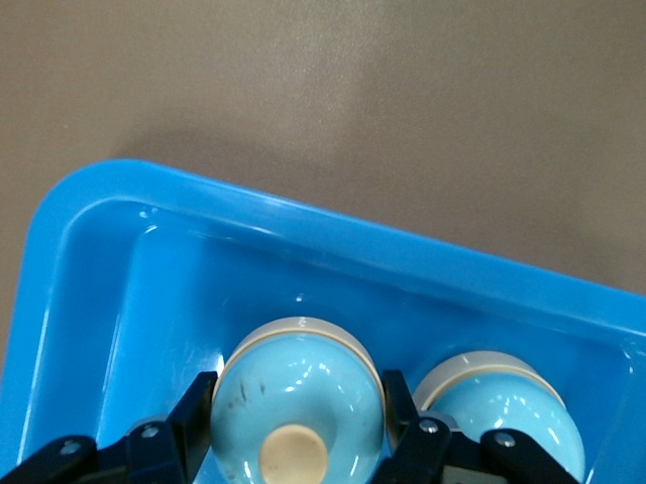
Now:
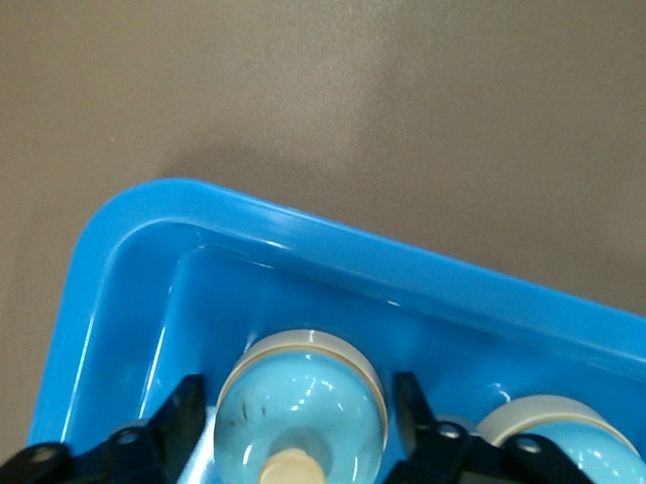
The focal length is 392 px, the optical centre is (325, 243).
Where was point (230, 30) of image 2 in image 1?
[176, 16]
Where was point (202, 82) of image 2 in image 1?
[151, 66]
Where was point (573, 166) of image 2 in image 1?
[504, 139]
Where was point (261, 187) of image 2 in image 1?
[213, 166]
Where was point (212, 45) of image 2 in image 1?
[159, 31]
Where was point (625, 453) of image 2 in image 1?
[546, 396]
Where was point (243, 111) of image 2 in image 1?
[193, 94]
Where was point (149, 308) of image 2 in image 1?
[110, 283]
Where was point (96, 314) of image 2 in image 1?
[55, 288]
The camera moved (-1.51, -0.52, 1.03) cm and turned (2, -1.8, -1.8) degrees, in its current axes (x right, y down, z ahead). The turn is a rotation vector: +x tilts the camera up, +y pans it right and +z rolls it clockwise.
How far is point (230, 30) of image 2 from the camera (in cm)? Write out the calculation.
Same point in image 1: (176, 16)
Lens distortion: small
Without the rotation = (176, 16) rotated by (-2, 1.8, 1.8) degrees = (199, 32)
Parallax in x = 199 - 230 = -31 px
Pixels from centre = 199 - 325 = -126 px
Depth = (focal length · move right - pixels from centre · move ahead) / parallax = (392 · (-1.51) - (-126) · 1.03) / (-31) = (-591.92 - (-129.78)) / (-31) = -462.14 / (-31) = 14.9 cm
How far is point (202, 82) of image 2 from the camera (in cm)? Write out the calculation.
Same point in image 1: (151, 66)
Lens distortion: small
Without the rotation = (151, 66) rotated by (-2, 1.8, 1.8) degrees = (173, 79)
Parallax in x = 173 - 202 = -29 px
Pixels from centre = 173 - 325 = -152 px
Depth = (focal length · move right - pixels from centre · move ahead) / parallax = (392 · (-1.51) - (-152) · 1.03) / (-29) = (-591.92 - (-156.56)) / (-29) = -435.36 / (-29) = 15.0 cm
